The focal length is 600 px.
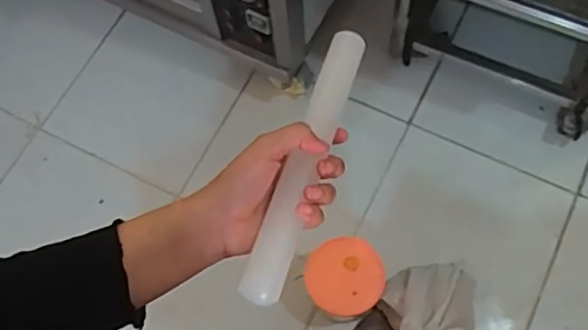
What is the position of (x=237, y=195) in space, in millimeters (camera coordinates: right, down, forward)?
(-37, 20, 392)

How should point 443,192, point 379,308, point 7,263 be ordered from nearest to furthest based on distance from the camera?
point 7,263, point 379,308, point 443,192

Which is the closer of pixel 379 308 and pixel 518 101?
pixel 379 308

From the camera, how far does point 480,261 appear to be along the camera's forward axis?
134.5 cm

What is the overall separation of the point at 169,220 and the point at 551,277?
114.5cm

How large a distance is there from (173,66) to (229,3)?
353 millimetres

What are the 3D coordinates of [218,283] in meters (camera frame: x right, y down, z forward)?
(-0.170, 0.267, 1.350)

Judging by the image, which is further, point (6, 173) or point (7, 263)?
point (6, 173)

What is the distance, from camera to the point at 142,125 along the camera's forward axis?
1494 millimetres

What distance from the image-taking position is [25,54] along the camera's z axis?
157.1cm

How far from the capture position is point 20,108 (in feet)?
5.026

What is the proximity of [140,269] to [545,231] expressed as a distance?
117.3 cm

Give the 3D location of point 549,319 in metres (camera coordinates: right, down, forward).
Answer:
(0.548, 0.332, 1.285)

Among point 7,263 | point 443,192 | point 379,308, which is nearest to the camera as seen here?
point 7,263

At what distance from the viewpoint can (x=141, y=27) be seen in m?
1.496

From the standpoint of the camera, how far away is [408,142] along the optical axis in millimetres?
1434

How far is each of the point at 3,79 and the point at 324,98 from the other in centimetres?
136.3

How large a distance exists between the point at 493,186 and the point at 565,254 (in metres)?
0.212

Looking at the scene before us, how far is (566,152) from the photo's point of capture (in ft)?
4.582

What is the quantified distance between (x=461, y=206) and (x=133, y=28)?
90.2 cm

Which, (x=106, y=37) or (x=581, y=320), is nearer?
(x=581, y=320)

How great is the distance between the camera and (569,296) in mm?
1298

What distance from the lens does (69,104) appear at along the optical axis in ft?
4.956
